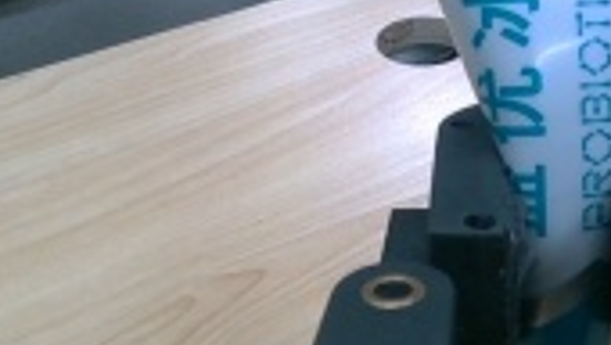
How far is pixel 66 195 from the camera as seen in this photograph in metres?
0.341

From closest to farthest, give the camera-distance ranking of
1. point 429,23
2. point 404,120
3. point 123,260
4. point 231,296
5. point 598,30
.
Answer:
point 598,30 → point 231,296 → point 123,260 → point 404,120 → point 429,23

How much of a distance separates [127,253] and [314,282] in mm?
73

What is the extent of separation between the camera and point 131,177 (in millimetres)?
344

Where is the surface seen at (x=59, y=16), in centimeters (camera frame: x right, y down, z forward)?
(-49.0, -32.4, 172.3)

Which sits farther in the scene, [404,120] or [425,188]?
[404,120]

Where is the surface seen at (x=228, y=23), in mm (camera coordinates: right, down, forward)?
(-40, -81, 435)

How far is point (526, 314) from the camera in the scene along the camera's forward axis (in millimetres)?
91

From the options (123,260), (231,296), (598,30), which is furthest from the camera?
(123,260)

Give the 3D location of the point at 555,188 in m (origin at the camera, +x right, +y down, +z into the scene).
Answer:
(0.028, 0.002, 0.084)

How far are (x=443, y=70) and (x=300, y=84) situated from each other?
2.76 inches

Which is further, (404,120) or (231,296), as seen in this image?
(404,120)

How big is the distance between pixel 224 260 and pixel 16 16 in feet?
5.192

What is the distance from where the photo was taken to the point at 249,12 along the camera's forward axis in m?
0.443

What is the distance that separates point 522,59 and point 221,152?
0.279m

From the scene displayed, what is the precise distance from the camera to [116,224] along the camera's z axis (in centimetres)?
32.4

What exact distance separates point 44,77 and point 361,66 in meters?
0.153

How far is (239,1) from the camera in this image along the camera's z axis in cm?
168.8

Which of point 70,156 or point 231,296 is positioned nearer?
point 231,296

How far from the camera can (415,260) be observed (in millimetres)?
80

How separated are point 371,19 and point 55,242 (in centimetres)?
19.5

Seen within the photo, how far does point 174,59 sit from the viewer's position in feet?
1.355

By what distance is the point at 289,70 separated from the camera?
39.4cm
